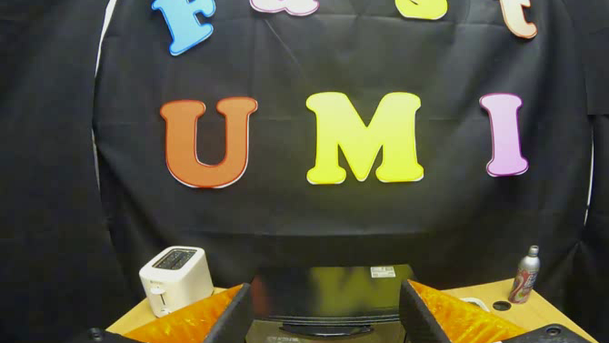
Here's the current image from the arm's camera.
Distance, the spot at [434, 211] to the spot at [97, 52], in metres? Looks like 1.206 m.
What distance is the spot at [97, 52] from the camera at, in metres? It's 0.709 m away.
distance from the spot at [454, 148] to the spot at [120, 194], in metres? About 1.033 m, straight-line.
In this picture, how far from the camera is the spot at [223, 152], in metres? Close to 0.784 m.
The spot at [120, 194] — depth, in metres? Around 0.798 m.
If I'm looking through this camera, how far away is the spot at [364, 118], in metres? About 0.772 m from the camera.
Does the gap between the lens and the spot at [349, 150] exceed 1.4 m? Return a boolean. False
